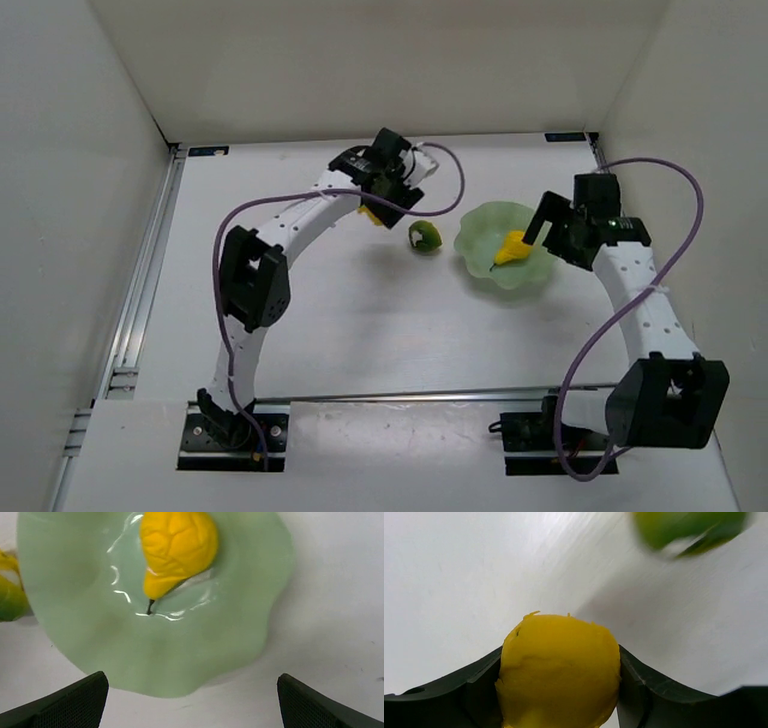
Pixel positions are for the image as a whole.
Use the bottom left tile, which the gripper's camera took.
Sideways adjustment for the fruit bowl at (63, 611)?

To line the gripper up with the fruit bowl at (63, 611), it needs to move 0.123 m left.

If the jaws kept going straight ahead, would they pass within 0.0071 m of the yellow pear-shaped fruit at (178, 541)? Return a boolean.

false

